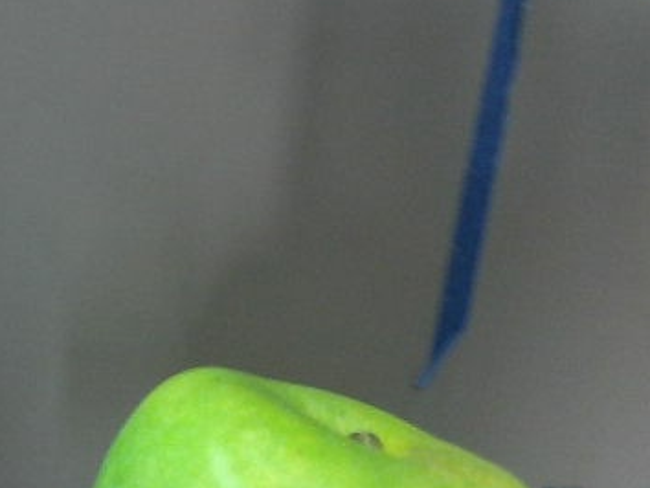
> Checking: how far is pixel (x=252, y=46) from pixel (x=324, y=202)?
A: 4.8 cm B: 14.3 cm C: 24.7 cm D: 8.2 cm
A: 4.8 cm
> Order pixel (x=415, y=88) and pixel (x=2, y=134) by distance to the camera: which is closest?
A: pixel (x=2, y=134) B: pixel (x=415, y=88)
A: pixel (x=2, y=134)
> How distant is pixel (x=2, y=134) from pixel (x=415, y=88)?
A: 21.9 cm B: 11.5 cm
B: 11.5 cm
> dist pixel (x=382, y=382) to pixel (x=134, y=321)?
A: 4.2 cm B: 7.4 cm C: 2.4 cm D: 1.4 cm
B: 7.4 cm
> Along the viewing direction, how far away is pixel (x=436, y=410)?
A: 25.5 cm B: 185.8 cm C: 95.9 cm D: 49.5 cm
A: 25.5 cm
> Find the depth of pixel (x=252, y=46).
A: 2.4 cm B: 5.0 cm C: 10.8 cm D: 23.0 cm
D: 23.0 cm
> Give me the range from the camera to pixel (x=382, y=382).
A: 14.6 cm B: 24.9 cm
B: 24.9 cm
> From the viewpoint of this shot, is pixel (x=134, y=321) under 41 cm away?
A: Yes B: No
A: Yes
